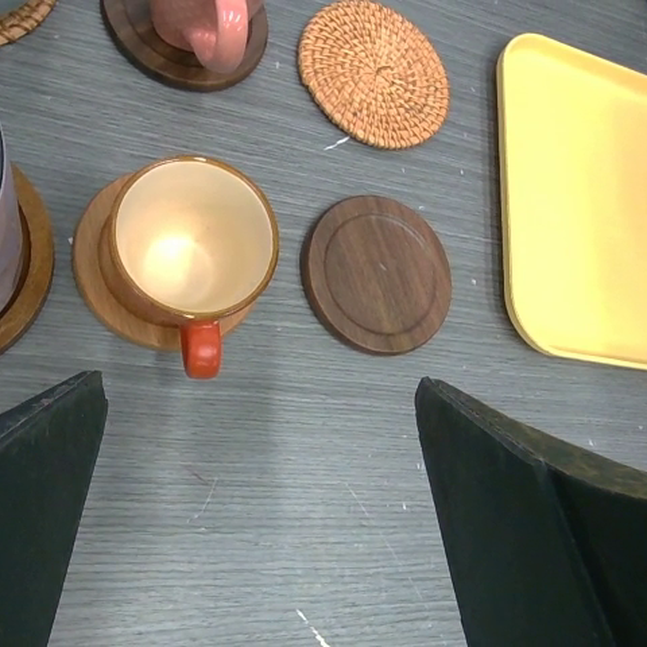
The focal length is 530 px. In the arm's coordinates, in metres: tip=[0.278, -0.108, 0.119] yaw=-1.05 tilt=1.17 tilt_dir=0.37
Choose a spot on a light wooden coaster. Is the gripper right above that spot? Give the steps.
Light wooden coaster: at (161, 337)
Going straight down, the gripper lands at: (186, 415)
Offset right in the picture ≈ -0.015 m
Offset up in the picture ≈ 0.034 m
Picture right, in the arm's axes = (cos(yaw), sin(yaw)) = (cos(-1.05), sin(-1.05)) = (0.498, -0.867)
Picture up, in the arm's axes = (-sin(yaw), cos(yaw)) = (0.867, 0.498)
Move = offset right * picture right + offset up * picture up = -0.015 * (0.498, -0.867) + 0.034 * (0.867, 0.498) = (0.022, 0.030) m
Goal = tip + move = (0.278, -0.108) + (0.022, 0.030) = (0.300, -0.078) m
Distance to move = sqrt(0.022^2 + 0.030^2) = 0.037 m
Lined up (within 0.02 m)? 0.037 >= 0.02, so no
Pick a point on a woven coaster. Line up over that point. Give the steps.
Woven coaster: at (372, 70)
Going straight down, the gripper lands at: (186, 415)
Offset right in the picture ≈ 0.098 m
Offset up in the picture ≈ 0.204 m
Picture right, in the arm's axes = (cos(yaw), sin(yaw)) = (cos(-1.05), sin(-1.05)) = (0.498, -0.867)
Picture up, in the arm's axes = (-sin(yaw), cos(yaw)) = (0.867, 0.498)
Move = offset right * picture right + offset up * picture up = 0.098 * (0.498, -0.867) + 0.204 * (0.867, 0.498) = (0.226, 0.017) m
Goal = tip + move = (0.278, -0.108) + (0.226, 0.017) = (0.504, -0.091) m
Distance to move = sqrt(0.226^2 + 0.017^2) = 0.227 m
Lined up before the move (within 0.02 m)? 0.227 >= 0.02, so no
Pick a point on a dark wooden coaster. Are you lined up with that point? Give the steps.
Dark wooden coaster: at (376, 266)
Going straight down, the gripper lands at: (186, 415)
Offset right in the picture ≈ 0.097 m
Offset up in the picture ≈ 0.083 m
Picture right, in the arm's axes = (cos(yaw), sin(yaw)) = (cos(-1.05), sin(-1.05)) = (0.498, -0.867)
Picture up, in the arm's axes = (-sin(yaw), cos(yaw)) = (0.867, 0.498)
Move = offset right * picture right + offset up * picture up = 0.097 * (0.498, -0.867) + 0.083 * (0.867, 0.498) = (0.120, -0.043) m
Goal = tip + move = (0.278, -0.108) + (0.120, -0.043) = (0.398, -0.151) m
Distance to move = sqrt(0.120^2 + (-0.043)^2) = 0.127 m
Lined up (within 0.02 m)? 0.127 >= 0.02, so no
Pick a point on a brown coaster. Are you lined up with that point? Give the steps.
Brown coaster: at (173, 66)
Going straight down, the gripper lands at: (186, 415)
Offset right in the picture ≈ -0.018 m
Offset up in the picture ≈ 0.175 m
Picture right, in the arm's axes = (cos(yaw), sin(yaw)) = (cos(-1.05), sin(-1.05)) = (0.498, -0.867)
Picture up, in the arm's axes = (-sin(yaw), cos(yaw)) = (0.867, 0.498)
Move = offset right * picture right + offset up * picture up = -0.018 * (0.498, -0.867) + 0.175 * (0.867, 0.498) = (0.143, 0.103) m
Goal = tip + move = (0.278, -0.108) + (0.143, 0.103) = (0.421, -0.005) m
Distance to move = sqrt(0.143^2 + 0.103^2) = 0.176 m
Lined up (within 0.02 m)? 0.176 >= 0.02, so no
